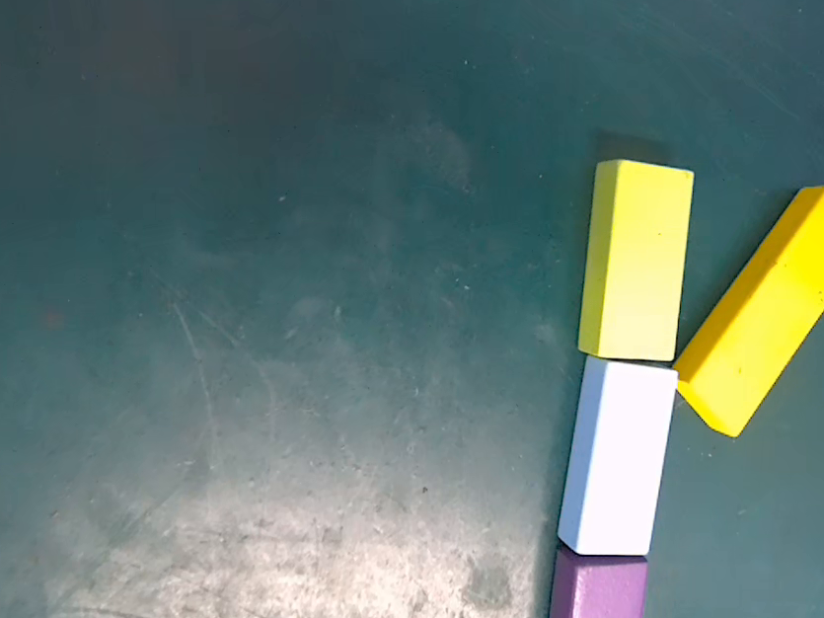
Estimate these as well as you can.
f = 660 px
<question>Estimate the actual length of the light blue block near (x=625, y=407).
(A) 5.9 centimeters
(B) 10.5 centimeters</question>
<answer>(A)</answer>
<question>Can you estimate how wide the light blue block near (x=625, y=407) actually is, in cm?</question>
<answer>3.2 centimeters</answer>
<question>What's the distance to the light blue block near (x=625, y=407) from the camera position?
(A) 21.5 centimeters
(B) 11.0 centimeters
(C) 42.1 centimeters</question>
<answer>(A)</answer>
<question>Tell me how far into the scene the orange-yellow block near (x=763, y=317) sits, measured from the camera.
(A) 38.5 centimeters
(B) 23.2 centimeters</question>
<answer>(B)</answer>
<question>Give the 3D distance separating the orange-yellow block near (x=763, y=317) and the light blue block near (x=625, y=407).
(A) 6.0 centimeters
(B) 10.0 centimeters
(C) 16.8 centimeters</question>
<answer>(A)</answer>
